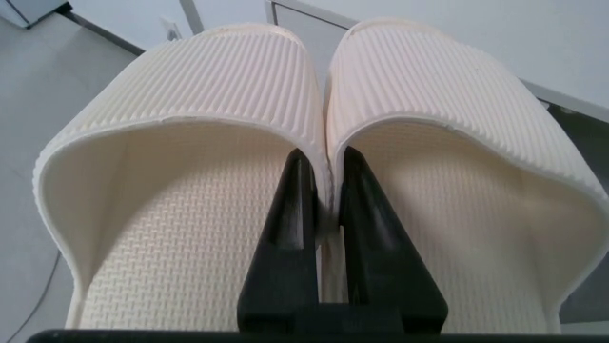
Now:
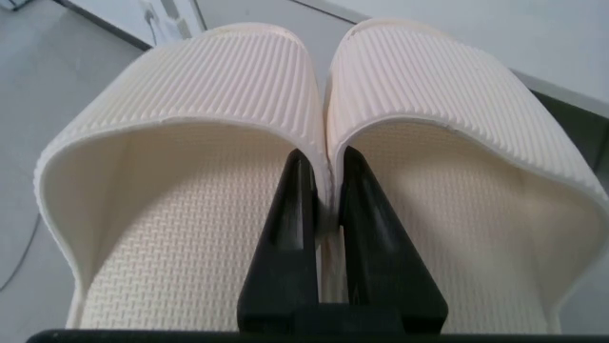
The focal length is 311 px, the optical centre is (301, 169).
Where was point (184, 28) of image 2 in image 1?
hidden
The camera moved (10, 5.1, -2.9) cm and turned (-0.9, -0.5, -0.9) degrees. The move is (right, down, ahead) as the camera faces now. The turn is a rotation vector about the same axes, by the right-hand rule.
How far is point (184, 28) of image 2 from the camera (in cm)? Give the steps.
In image 1: hidden, so can't triangulate
Estimated depth ~ 81.1 cm
